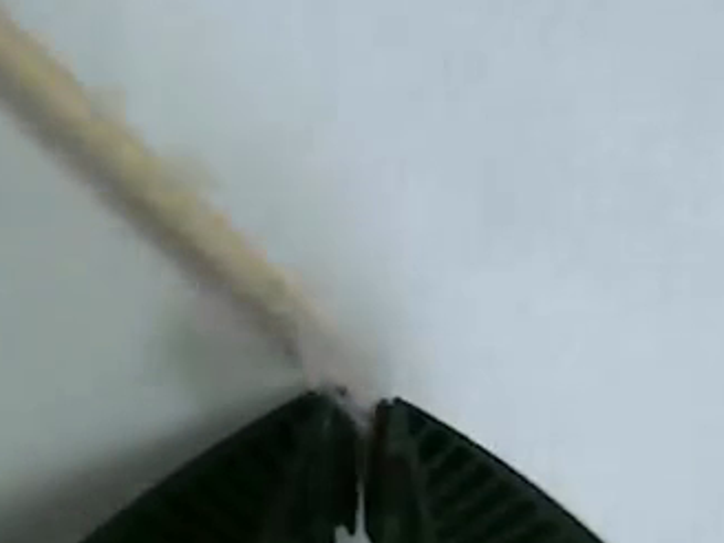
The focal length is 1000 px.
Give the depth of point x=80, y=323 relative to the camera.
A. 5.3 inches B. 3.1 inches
A
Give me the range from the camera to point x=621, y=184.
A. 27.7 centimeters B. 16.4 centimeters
B
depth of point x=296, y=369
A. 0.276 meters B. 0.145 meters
B
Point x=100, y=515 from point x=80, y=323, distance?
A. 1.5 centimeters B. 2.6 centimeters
B
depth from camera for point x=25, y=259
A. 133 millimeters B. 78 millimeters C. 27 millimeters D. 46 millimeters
A
